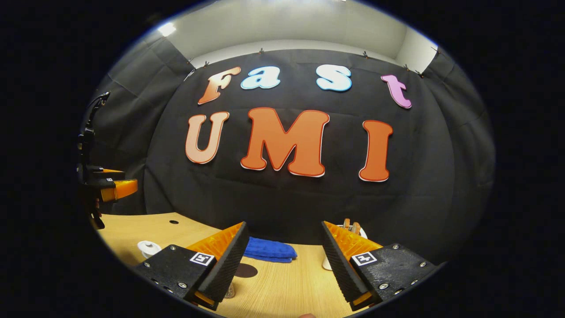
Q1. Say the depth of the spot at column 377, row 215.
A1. About 492mm from the camera.

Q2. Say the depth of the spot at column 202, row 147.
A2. About 649mm from the camera.

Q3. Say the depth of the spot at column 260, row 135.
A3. About 609mm from the camera.

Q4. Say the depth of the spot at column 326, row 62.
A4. About 669mm from the camera.

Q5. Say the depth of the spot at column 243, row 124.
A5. About 638mm from the camera.

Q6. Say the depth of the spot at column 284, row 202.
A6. About 572mm from the camera.

